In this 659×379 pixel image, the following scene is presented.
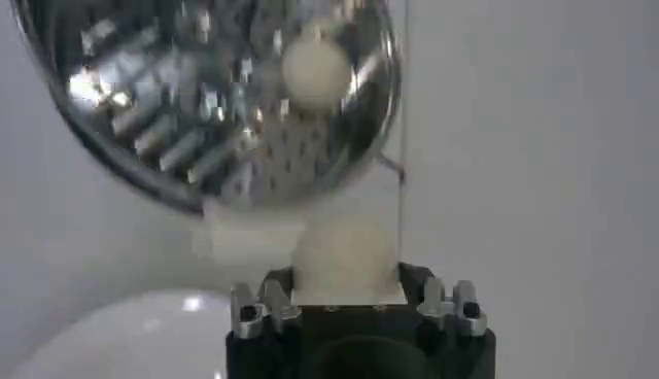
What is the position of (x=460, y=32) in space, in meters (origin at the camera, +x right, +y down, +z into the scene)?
(0.275, -0.345, 0.710)

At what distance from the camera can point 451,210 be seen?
2.080ft

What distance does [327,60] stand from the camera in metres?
0.323

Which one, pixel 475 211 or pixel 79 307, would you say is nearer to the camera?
pixel 79 307

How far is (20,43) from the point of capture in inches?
14.66

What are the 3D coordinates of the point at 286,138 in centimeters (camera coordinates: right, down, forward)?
(-4.6, -5.7, 34.2)

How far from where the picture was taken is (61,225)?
0.360 metres

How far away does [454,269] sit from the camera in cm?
61.0

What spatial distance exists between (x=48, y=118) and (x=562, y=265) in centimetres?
93.7

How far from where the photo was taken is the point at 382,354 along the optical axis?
109 mm

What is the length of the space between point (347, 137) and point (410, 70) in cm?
35.8

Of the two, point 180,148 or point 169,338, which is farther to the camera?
point 169,338

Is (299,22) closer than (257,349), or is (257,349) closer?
(257,349)

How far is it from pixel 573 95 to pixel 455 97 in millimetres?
415

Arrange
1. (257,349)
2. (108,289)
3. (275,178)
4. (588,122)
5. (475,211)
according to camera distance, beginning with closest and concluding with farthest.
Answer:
(257,349), (275,178), (108,289), (475,211), (588,122)

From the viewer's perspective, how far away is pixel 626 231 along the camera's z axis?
85.3cm

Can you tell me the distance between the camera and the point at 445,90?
2.219ft

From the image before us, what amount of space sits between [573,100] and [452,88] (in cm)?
41.4

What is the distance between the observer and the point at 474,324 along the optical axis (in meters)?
0.125

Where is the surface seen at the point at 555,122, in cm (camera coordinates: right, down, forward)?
(55.1, -17.8, 81.9)

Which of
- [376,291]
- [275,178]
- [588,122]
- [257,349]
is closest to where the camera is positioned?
[257,349]

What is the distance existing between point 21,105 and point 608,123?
121.2 centimetres

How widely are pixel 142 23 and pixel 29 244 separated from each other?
25.6 cm
